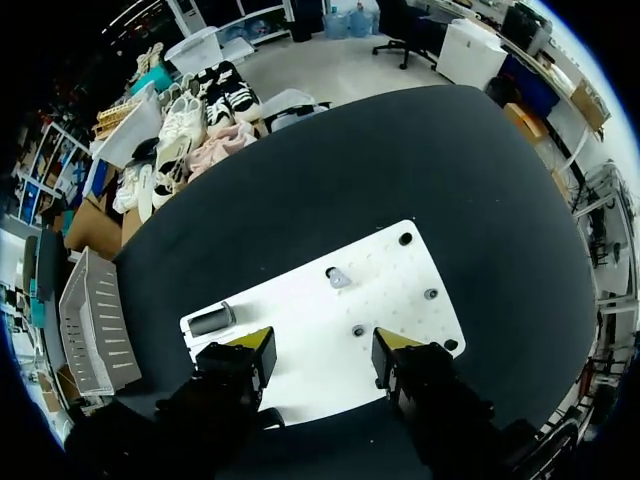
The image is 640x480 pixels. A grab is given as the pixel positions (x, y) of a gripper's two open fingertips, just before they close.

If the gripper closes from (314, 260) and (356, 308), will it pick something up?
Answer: Yes

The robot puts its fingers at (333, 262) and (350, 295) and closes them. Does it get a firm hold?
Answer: Yes

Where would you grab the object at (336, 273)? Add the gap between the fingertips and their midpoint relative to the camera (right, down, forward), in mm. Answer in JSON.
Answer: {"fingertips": [[320, 285], [359, 273]], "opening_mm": 38, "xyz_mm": [15, 26, 195]}

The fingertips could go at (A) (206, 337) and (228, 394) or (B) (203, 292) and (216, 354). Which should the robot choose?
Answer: B

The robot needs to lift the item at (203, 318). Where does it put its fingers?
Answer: [[210, 302], [225, 339]]

